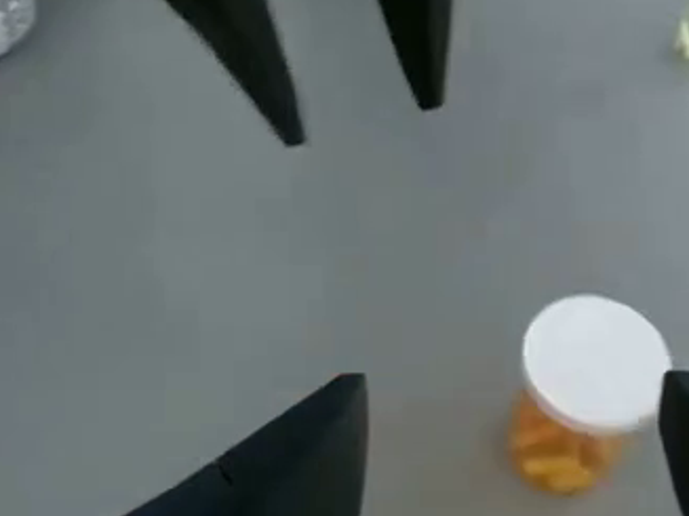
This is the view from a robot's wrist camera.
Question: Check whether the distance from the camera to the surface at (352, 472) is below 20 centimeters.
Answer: yes

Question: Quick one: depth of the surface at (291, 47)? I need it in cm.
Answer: It's roughly 40.4 centimeters from the lens.

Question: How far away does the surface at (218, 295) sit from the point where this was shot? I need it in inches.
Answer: The surface at (218, 295) sits about 11.7 inches away.

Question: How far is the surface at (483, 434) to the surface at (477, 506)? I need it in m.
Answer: That's roughly 0.027 meters.

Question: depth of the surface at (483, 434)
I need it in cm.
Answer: Approximately 24.8 centimeters.

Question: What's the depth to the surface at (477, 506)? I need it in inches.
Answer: Close to 9.1 inches.

